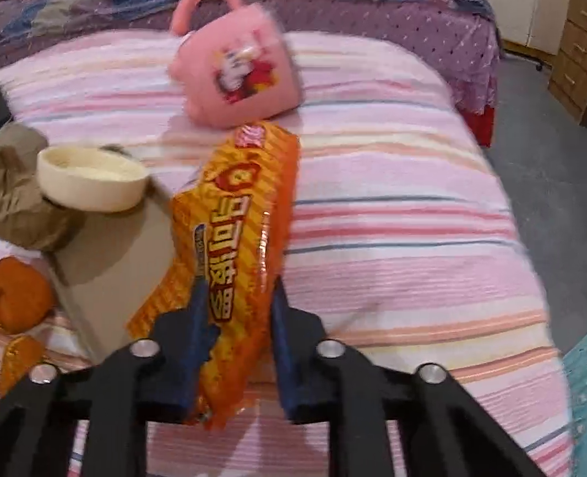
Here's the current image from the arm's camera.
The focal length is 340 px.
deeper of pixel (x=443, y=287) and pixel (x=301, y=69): pixel (x=301, y=69)
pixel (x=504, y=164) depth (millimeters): 1004
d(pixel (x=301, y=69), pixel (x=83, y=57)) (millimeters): 245
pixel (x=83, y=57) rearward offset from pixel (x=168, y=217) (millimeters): 116
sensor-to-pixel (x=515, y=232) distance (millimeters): 172
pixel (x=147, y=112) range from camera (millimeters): 230
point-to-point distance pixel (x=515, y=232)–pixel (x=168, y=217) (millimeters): 199
